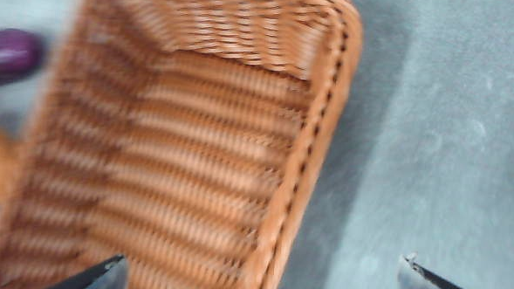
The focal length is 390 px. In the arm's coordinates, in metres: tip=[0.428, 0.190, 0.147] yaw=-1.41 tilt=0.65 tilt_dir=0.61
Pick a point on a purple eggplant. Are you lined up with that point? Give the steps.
Purple eggplant: at (13, 51)
Going straight down, the gripper lands at: (331, 269)
Gap right in the picture ≈ -0.247 m
Gap up in the picture ≈ 0.170 m
Picture right, in the arm's axes = (cos(yaw), sin(yaw)) = (cos(-1.41), sin(-1.41)) = (0.160, -0.987)
Picture up, in the arm's axes = (-sin(yaw), cos(yaw)) = (0.987, 0.160)
Move = gap right × picture right + gap up × picture up = -0.247 × (0.160, -0.987) + 0.170 × (0.987, 0.160) = (0.128, 0.271) m
Goal = tip + move = (0.428, 0.190) + (0.128, 0.271) = (0.556, 0.461) m
Length of the move = √(0.128² + 0.271²) = 0.300 m
Lined up (within 0.02 m)? 0.300 ≥ 0.02, so no
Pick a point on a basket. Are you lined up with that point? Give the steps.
Basket: at (186, 117)
Going straight down, the gripper lands at: (331, 269)
Gap right in the picture ≈ -0.104 m
Gap up in the picture ≈ 0.110 m
Picture right, in the arm's axes = (cos(yaw), sin(yaw)) = (cos(-1.41), sin(-1.41)) = (0.160, -0.987)
Picture up, in the arm's axes = (-sin(yaw), cos(yaw)) = (0.987, 0.160)
Move = gap right × picture right + gap up × picture up = -0.104 × (0.160, -0.987) + 0.110 × (0.987, 0.160) = (0.092, 0.120) m
Goal = tip + move = (0.428, 0.190) + (0.092, 0.120) = (0.520, 0.310) m
Length of the move = √(0.092² + 0.120²) = 0.151 m
Lined up (within 0.02 m)? 0.151 ≥ 0.02, so no
